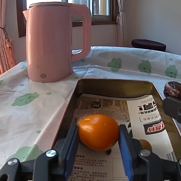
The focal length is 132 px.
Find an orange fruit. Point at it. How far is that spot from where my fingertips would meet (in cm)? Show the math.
Where the fingertips would meet: pixel (98, 129), depth ≈ 13.1 cm
Orange fruit: pixel (100, 135), depth ≈ 10.7 cm
Forward = object depth − fingertip depth = 10.7 − 13.1 = -2.4 cm
Right of the fingertips ≈ 0.2 cm
Down from the fingertips ≈ -0.1 cm
Straight-line distance = √(forward² + right² + down²) = √((-2.4)² + 0.2² + (-0.1)²) = 2.4 cm
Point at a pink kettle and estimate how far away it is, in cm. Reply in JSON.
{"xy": [55, 43], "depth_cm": 30.8}
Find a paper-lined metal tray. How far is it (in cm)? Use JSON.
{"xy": [115, 81], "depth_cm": 25.8}
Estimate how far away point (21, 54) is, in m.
0.907
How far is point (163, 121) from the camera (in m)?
0.196
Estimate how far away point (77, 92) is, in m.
0.246
